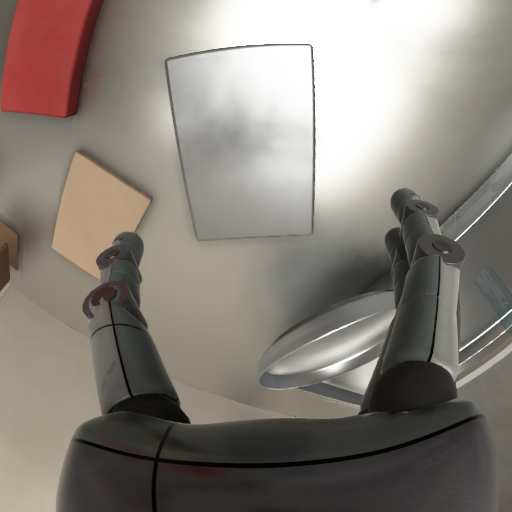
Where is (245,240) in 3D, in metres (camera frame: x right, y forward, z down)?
(-0.011, 0.266, -0.016)

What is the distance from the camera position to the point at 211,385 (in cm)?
47.5

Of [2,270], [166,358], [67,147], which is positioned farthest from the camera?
[166,358]

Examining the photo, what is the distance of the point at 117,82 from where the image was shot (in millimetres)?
167

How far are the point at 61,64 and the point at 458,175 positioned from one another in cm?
40.6

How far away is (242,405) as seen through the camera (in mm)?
875

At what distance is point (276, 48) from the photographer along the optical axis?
0.493 feet

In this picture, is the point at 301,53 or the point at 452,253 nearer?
the point at 452,253

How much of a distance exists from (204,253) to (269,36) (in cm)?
22.3

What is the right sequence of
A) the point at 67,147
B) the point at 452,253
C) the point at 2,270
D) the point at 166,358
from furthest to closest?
the point at 166,358 → the point at 2,270 → the point at 67,147 → the point at 452,253

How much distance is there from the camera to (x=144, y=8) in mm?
127

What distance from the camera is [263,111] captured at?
0.182m

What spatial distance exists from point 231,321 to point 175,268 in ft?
0.365

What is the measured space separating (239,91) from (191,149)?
0.064 metres

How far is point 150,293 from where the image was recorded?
0.317 m

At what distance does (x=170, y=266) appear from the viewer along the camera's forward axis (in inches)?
11.36

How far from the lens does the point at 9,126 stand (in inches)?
6.76

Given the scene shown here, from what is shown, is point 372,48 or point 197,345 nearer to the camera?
point 372,48

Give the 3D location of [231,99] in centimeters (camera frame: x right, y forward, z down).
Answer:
(-1.9, 17.6, -12.4)

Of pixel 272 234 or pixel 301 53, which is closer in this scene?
pixel 301 53

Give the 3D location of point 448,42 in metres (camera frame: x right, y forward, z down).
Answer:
(0.179, 0.128, -0.198)
